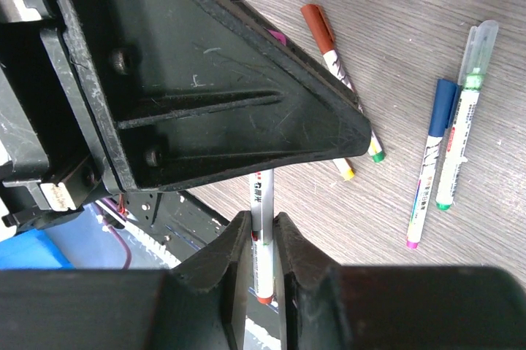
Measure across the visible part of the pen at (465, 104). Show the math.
Physical size ~ 13.5 cm
Edge pixels: (440, 208), (486, 21)
Apparent size = sqrt((486 - 440)**2 + (208 - 21)**2) = 193 px
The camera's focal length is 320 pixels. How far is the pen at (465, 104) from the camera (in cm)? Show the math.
Distance = focal length * physical size / apparent size = 320 * 13.5 / 193 = 22.4 cm
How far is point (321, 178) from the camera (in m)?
0.305
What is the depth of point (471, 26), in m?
0.213
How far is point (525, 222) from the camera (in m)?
0.233
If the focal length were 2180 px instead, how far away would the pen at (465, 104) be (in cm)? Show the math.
Distance = focal length * physical size / apparent size = 2180 * 13.5 / 193 = 152.5 cm
